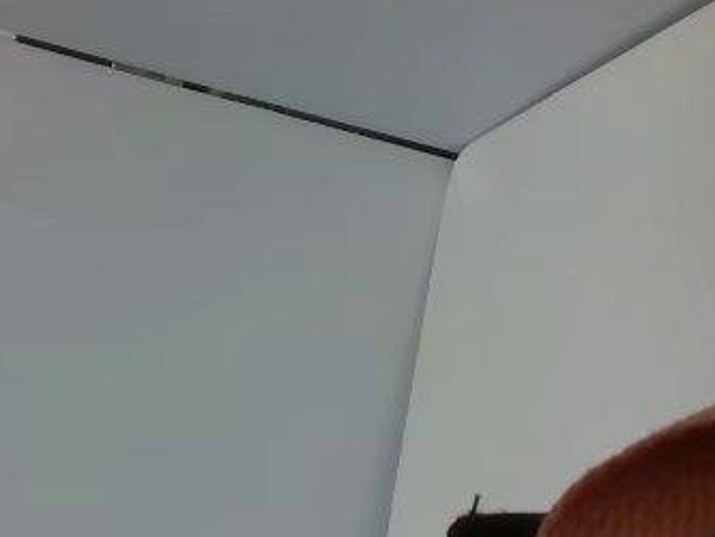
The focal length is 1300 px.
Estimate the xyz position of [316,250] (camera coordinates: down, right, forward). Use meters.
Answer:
(-0.012, -0.026, 0.820)

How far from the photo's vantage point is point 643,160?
613mm

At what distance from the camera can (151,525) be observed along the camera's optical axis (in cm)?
76.2

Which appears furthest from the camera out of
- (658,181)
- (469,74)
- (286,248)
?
(286,248)

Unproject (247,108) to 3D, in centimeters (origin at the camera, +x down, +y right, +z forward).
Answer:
(-10.0, -6.8, 81.2)

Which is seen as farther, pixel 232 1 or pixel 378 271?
pixel 378 271

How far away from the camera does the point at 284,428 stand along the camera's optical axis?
80.0 cm

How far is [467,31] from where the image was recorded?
649mm

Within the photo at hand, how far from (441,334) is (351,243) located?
0.086 meters

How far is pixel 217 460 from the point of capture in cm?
78.2

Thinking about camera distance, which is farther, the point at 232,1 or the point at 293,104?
the point at 293,104

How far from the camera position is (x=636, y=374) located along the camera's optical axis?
1.876 ft

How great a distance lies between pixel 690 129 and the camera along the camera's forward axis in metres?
0.581

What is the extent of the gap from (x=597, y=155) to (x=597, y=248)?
5.1cm

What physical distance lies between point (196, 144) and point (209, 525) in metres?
0.233

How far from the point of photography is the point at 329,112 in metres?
0.787

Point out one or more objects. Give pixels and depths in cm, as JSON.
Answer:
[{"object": "strap", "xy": [709, 505], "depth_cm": 21.6}]

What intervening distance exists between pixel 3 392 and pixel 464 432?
26.6cm
